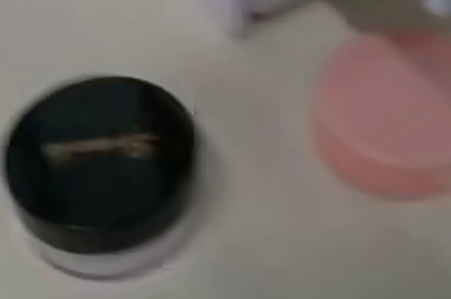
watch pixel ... Watch not found
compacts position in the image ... (102, 161)
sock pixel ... Not in view
